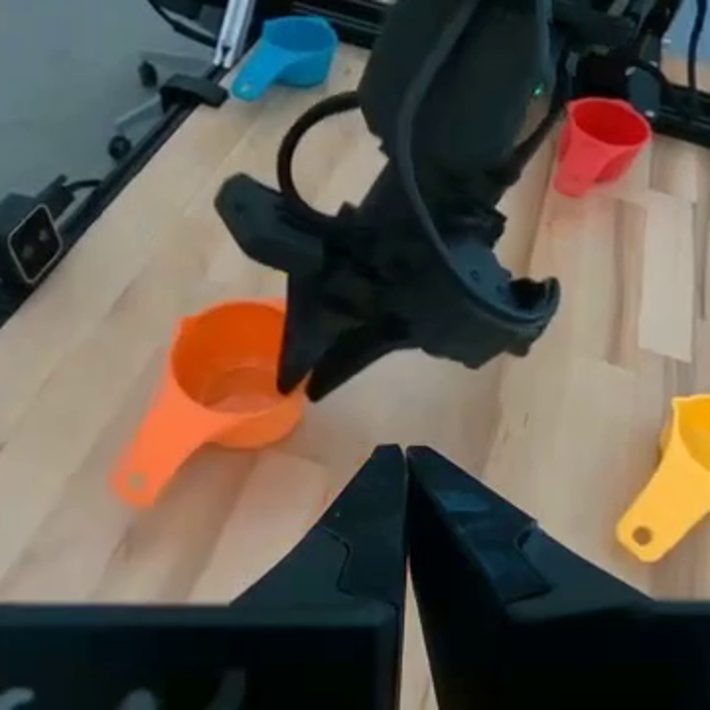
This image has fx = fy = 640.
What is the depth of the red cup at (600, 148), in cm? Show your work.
Real span: about 6.9 cm
Opposite edges: (561, 141), (636, 156)
Span in the image = sqrt((636 - 561)^2 + (156 - 141)^2) = 76 px
Depth = focal length * real span / span in the image = 640 * 6.9 / 76 = 58.1 cm
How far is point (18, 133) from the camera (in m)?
1.830
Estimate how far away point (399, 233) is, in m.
0.280
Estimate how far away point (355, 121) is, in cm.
61.9
